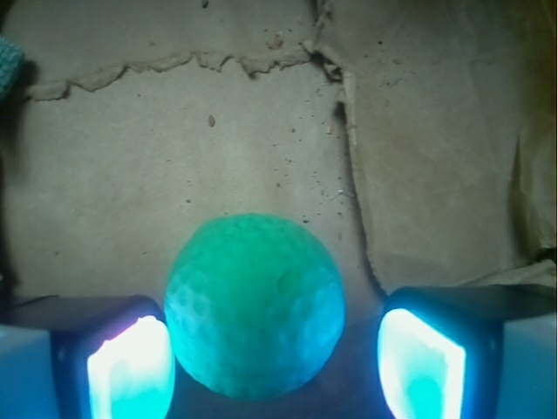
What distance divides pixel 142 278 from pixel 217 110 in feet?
0.174

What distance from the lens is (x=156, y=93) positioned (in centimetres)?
8.2

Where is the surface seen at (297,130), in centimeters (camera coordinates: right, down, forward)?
(1.0, -2.6, 8.9)

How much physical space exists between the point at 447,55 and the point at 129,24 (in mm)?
104

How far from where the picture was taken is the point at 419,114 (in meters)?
0.093

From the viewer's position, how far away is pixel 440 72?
9.4 cm

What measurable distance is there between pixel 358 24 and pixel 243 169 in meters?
0.059

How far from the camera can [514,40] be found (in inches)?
3.43

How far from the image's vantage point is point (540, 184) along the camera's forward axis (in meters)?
0.084

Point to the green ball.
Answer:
[254,304]

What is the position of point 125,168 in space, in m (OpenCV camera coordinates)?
(-0.039, -0.013, 0.080)

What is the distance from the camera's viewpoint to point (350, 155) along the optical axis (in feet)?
0.294

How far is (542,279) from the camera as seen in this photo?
77mm

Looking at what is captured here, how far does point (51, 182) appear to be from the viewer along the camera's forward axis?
0.075m
